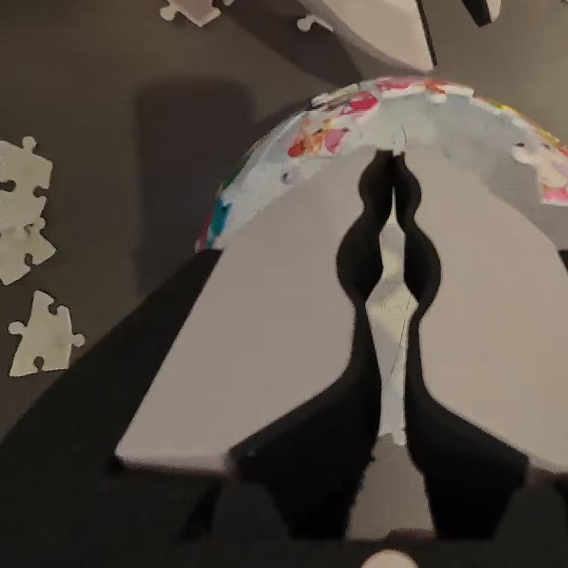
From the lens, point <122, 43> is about 252 mm away.
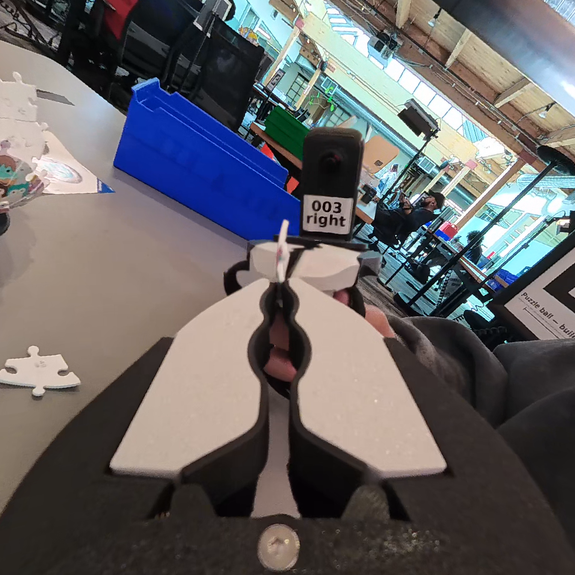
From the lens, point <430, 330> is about 406 mm away.
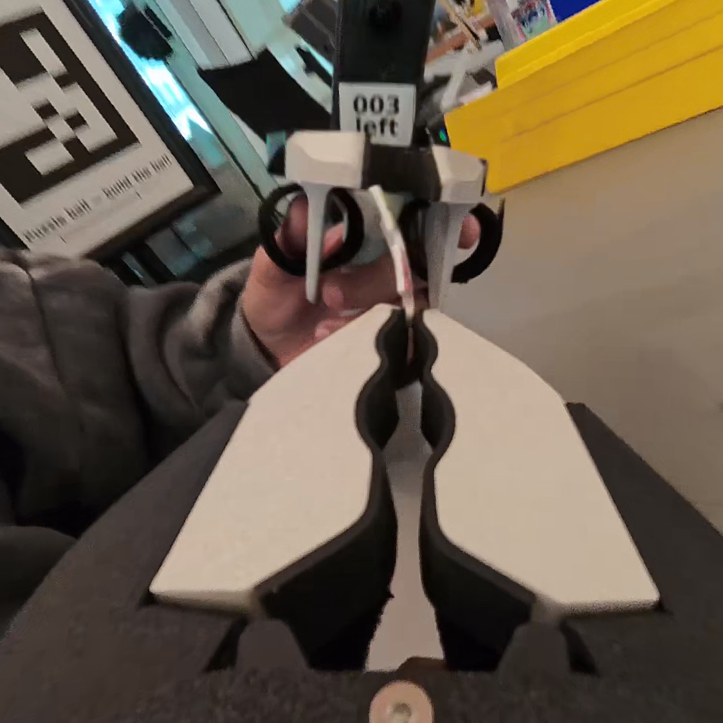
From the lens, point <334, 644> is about 221 mm away.
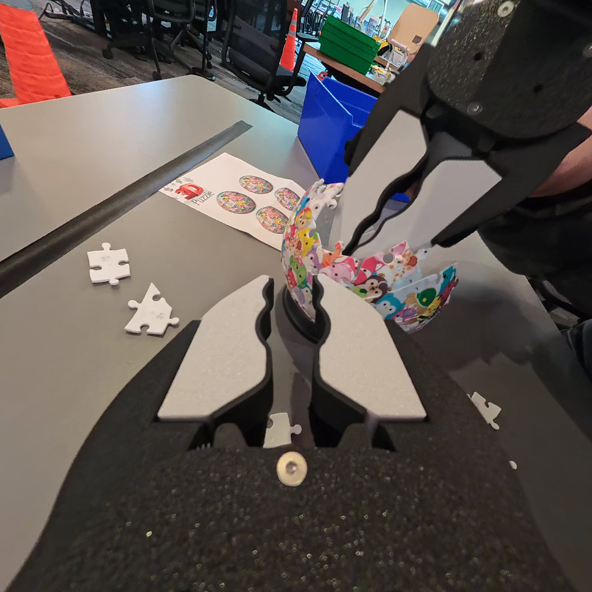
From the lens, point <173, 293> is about 195 mm away.
